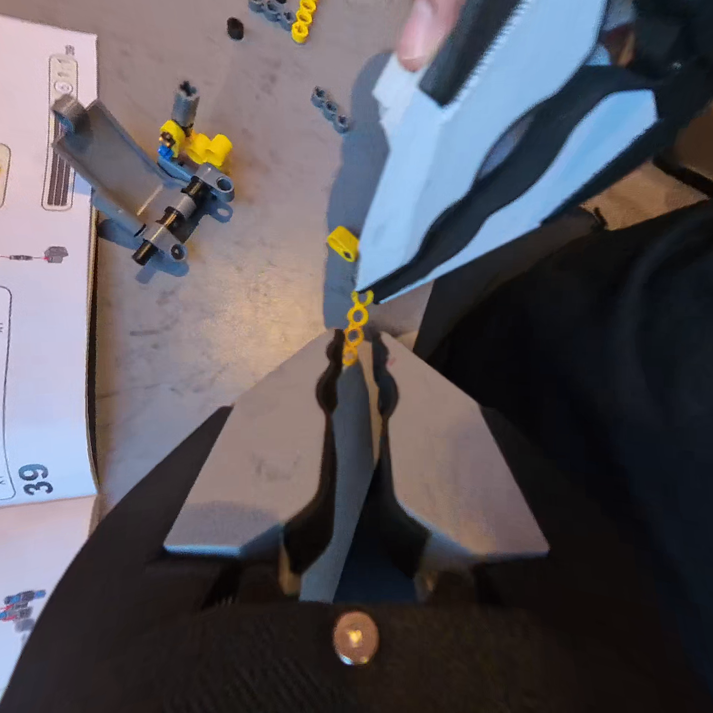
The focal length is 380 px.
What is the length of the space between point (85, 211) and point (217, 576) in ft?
0.47

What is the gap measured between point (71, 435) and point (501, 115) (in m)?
0.16

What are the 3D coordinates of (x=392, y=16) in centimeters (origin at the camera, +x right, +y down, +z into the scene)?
(2.0, -18.5, 21.7)

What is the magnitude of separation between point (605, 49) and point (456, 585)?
0.503ft

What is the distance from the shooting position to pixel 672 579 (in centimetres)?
15.1

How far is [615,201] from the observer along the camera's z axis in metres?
1.25

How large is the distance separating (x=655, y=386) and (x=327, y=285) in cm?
15.5

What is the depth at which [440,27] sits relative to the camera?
0.11m

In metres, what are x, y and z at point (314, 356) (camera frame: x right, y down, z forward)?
(-0.012, 0.001, 0.115)

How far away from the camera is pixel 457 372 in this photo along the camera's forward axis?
0.906ft

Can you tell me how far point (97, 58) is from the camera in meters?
0.16

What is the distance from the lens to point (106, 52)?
0.538 feet

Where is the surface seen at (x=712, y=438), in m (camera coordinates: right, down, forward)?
(0.143, 0.034, 0.151)

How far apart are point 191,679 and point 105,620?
1.9 centimetres

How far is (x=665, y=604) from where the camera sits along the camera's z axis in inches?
5.93

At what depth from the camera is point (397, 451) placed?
0.08m

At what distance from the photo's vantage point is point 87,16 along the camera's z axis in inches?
6.46
